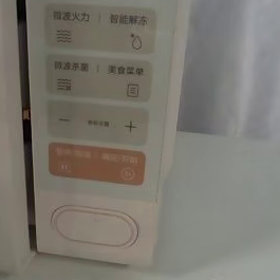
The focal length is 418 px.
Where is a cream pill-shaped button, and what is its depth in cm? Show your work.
Position in the image: (94, 225)
Endpoints: (51, 221), (137, 232)
Size in the image = sqrt((137 - 51)^2 + (232 - 221)^2) = 87 px
True size ≈ 5.7 cm
Depth = focal length * true size / size in the image = 418 * 5.7 / 87 = 27.4 cm
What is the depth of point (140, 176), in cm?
25.0
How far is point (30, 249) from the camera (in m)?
0.304
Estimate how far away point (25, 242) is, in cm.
29.4
